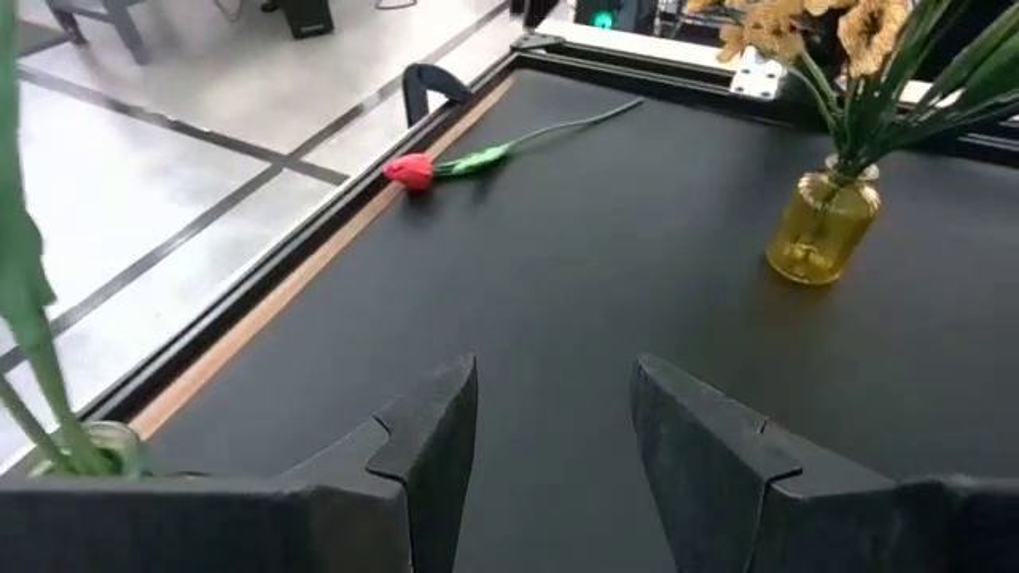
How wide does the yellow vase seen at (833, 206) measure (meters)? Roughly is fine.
It's about 0.06 m across.
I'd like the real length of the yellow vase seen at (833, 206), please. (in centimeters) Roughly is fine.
I make the yellow vase seen at (833, 206) about 9 cm.
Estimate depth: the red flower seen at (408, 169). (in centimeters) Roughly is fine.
I'd estimate 50 cm.
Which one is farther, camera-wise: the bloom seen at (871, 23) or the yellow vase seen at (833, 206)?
the yellow vase
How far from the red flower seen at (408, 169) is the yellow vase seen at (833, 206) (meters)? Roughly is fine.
Approximately 0.36 m.
